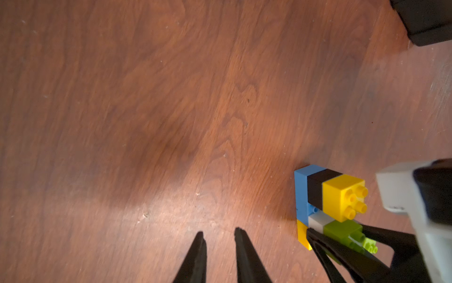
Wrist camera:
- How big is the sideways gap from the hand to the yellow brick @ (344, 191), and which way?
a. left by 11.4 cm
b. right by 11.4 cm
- b. right by 11.4 cm
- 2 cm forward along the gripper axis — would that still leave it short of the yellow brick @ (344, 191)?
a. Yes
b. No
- a. Yes
